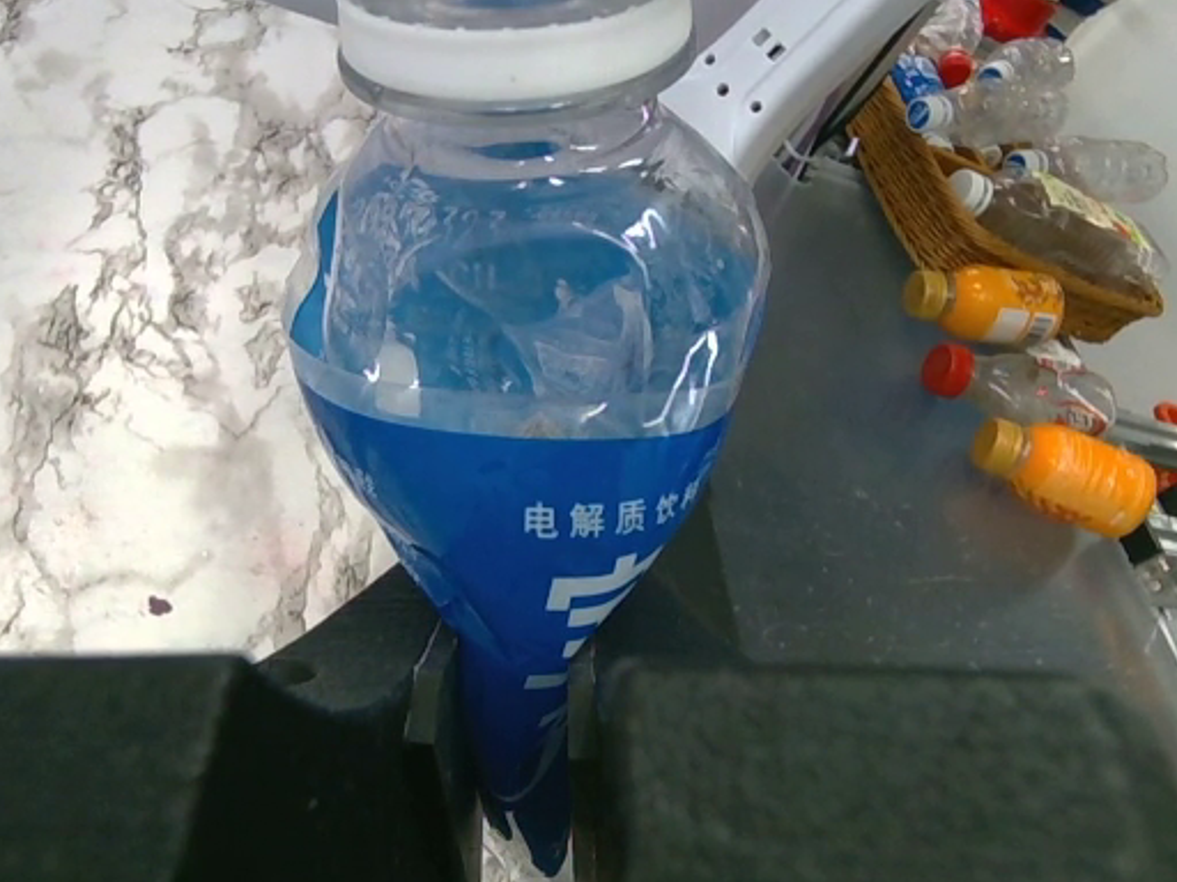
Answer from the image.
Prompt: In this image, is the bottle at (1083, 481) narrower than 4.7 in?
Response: yes

